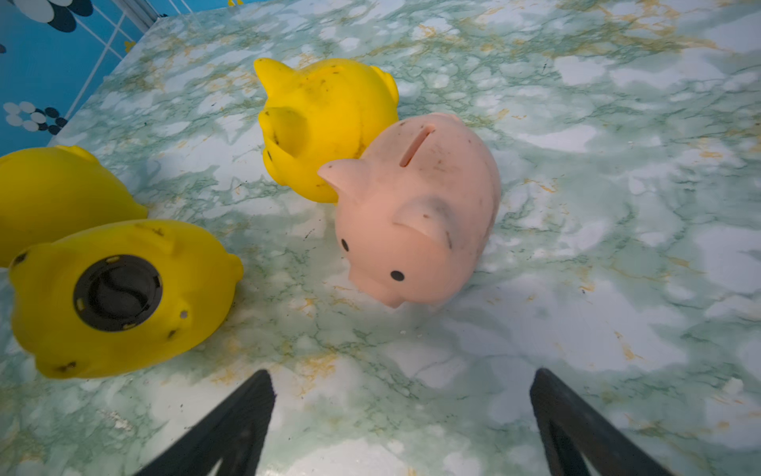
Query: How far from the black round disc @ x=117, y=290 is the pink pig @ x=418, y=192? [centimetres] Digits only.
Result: 19
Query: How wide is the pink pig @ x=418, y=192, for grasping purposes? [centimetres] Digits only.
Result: 10
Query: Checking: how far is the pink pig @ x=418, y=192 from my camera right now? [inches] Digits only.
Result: 5
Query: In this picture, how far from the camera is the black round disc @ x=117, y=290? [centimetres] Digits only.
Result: 16
